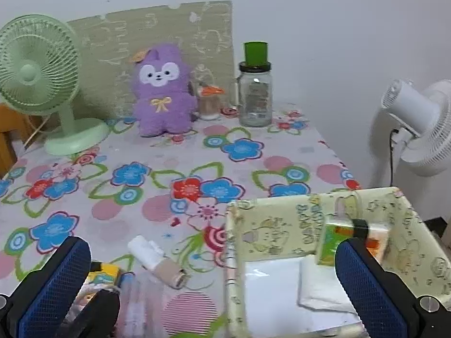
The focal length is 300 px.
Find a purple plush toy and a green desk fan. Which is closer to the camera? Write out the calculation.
Purple plush toy: pixel (165, 105), depth ≈ 63.8 cm
Green desk fan: pixel (34, 59), depth ≈ 46.8 cm
Depths: 46.8 < 63.8
Answer: green desk fan
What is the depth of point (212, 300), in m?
0.297
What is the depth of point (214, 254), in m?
0.358
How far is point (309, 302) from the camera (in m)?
0.257
